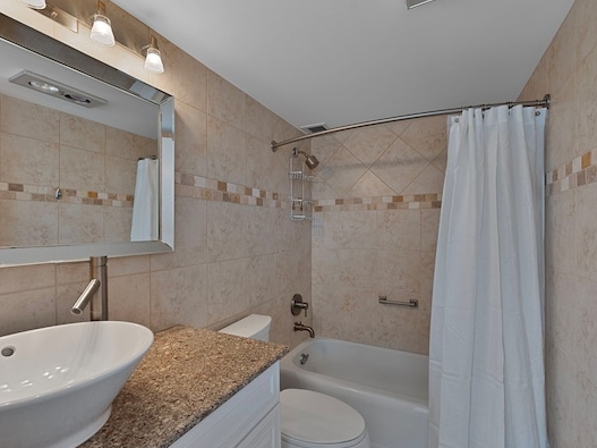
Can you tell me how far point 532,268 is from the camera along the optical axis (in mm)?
1343

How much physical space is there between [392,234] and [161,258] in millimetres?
1798

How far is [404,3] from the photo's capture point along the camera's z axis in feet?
3.68

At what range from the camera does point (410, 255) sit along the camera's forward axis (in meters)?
2.37

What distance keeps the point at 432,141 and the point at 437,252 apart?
44.7 inches

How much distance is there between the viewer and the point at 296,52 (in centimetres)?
143

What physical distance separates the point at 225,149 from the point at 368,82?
92 cm

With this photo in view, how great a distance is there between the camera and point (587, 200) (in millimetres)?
1035

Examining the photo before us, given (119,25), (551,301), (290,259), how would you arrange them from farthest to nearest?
(290,259)
(551,301)
(119,25)

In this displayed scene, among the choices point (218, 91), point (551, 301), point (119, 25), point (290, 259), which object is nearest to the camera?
point (119, 25)

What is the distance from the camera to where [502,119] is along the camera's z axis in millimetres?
1435

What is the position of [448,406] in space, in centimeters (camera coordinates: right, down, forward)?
(72, 89, 143)

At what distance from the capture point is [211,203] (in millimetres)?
1561

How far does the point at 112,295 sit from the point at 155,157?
583mm

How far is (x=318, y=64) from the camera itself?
5.05 feet

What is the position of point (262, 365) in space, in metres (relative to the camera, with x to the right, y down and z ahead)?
(-0.12, 0.48, 0.98)

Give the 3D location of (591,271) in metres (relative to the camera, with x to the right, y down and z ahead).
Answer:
(0.98, 0.16, 1.00)

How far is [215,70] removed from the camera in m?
1.59

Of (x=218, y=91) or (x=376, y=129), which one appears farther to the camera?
(x=376, y=129)

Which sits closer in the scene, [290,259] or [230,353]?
[230,353]

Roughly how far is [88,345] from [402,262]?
2121 millimetres

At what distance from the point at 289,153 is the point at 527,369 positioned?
6.42ft
